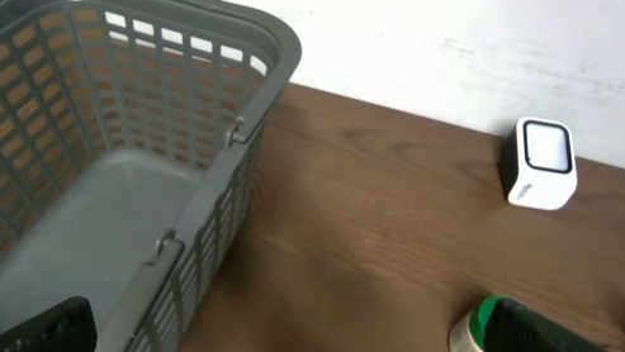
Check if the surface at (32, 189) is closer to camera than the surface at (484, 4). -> yes
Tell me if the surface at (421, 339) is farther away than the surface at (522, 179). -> no
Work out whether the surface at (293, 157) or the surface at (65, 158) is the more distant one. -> The surface at (293, 157) lies farther out.
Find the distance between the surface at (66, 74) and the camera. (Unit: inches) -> Roughly 18.6 in from the viewpoint.
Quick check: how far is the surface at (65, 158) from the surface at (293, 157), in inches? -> Best guess: 12.9 in.
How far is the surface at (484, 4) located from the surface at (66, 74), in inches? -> Somewhere around 22.6 in.
